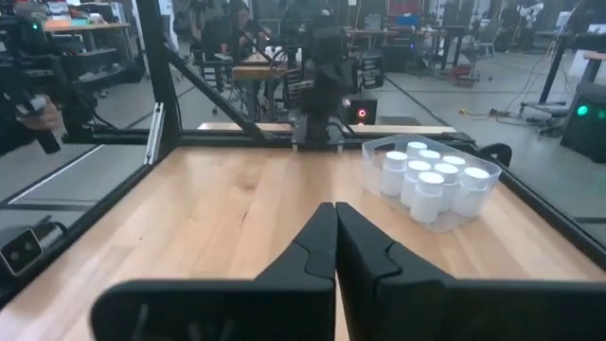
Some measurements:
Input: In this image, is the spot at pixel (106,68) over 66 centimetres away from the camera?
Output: Yes.
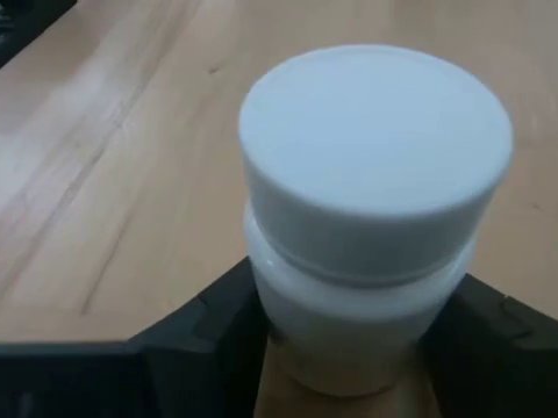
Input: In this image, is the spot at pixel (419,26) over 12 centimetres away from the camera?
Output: Yes.
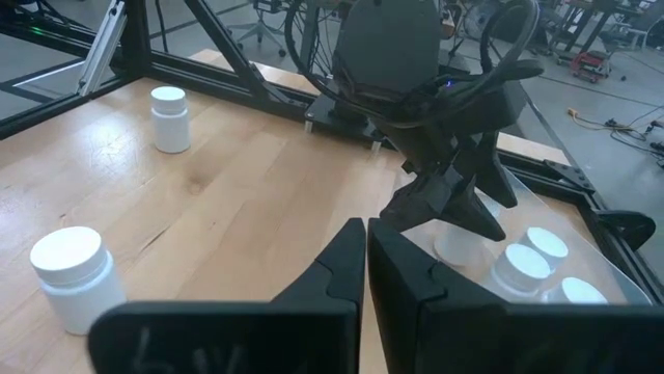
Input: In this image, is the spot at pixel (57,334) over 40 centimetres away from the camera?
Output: No.
